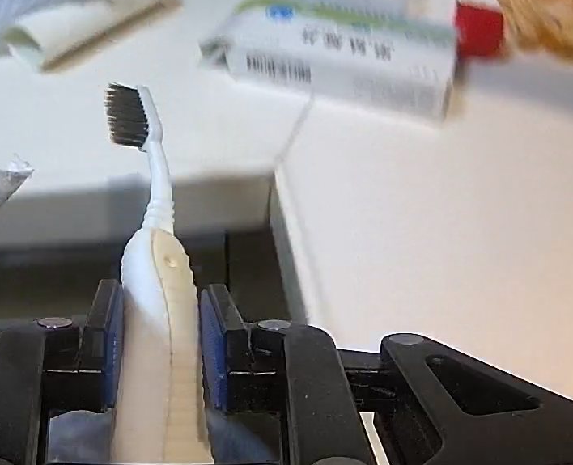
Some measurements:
Query: Estimate the camera's range to point (x=108, y=238). Measure in metres.
Result: 0.298 meters, roughly.
Query: Does the camera see point (x=217, y=201) at a greater distance than point (x=246, y=385)?
Result: yes
Query: I'm trying to figure out how much farther back point (x=184, y=120) is than point (x=290, y=264). Any idea, in metres?
Result: by 0.051 meters
Query: Checking: how far is point (x=508, y=126) from my camera right now, in metres?
Result: Roughly 0.320 meters from the viewpoint.
Query: Where along the depth axis is point (x=382, y=244), counting from the camera, in metres?
Result: Roughly 0.258 meters.
Query: Using depth, how far is point (x=508, y=126) from point (x=290, y=264), in metres?
Result: About 0.154 meters apart.
